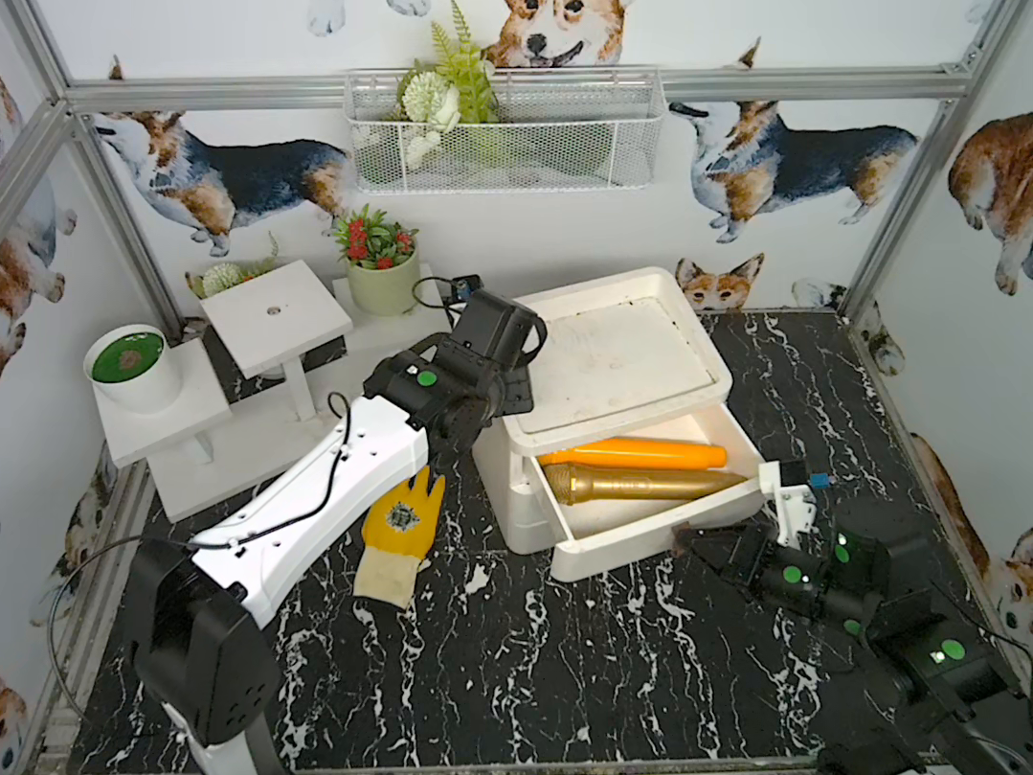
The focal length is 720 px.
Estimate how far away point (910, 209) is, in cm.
108.6
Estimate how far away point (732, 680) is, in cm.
85.7
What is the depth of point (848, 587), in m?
0.598
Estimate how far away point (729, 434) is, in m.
0.820
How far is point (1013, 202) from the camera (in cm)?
91.4
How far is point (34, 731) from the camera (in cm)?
86.9
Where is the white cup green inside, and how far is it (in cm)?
(135, 365), 86.9 cm
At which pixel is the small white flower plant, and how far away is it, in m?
(218, 277), 1.069 m
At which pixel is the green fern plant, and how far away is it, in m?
(458, 85), 0.825 m
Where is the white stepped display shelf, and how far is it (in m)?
(190, 447), 1.005 m
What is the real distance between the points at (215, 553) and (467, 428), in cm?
21.8
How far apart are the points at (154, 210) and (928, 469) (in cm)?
124.9
